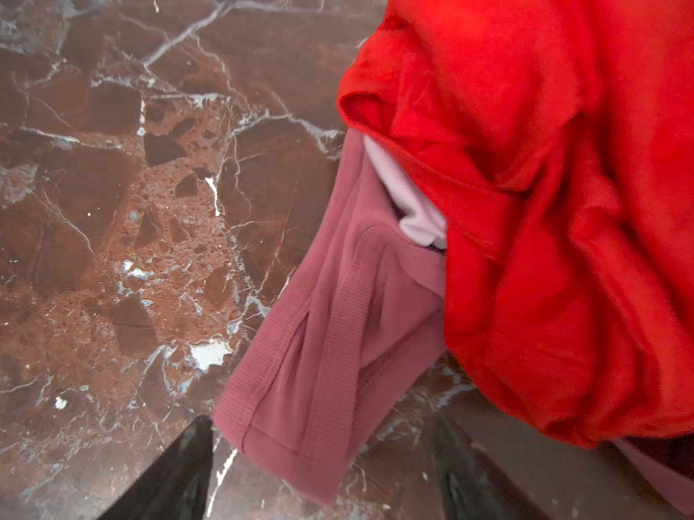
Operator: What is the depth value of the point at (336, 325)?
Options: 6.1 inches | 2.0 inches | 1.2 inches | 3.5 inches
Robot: 6.1 inches
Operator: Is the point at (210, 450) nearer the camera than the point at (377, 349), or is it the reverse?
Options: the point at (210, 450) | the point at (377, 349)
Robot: the point at (210, 450)
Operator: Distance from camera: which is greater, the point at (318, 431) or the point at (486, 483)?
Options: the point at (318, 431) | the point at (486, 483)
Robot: the point at (318, 431)
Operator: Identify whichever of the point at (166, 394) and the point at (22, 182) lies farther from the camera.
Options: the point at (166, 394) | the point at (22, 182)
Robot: the point at (22, 182)
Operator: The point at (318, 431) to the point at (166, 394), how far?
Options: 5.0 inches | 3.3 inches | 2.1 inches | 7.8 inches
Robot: 3.3 inches
